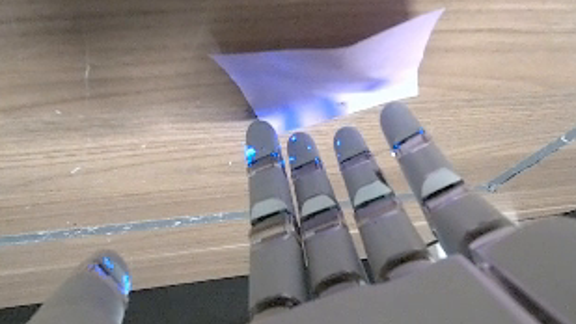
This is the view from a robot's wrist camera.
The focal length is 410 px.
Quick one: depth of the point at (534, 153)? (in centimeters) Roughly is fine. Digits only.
32

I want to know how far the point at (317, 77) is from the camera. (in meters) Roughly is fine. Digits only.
0.18

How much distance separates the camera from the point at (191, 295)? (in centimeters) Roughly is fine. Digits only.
54

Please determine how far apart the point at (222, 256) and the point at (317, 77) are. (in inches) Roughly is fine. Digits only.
12

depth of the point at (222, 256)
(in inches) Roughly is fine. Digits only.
17

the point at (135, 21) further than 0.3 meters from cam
no

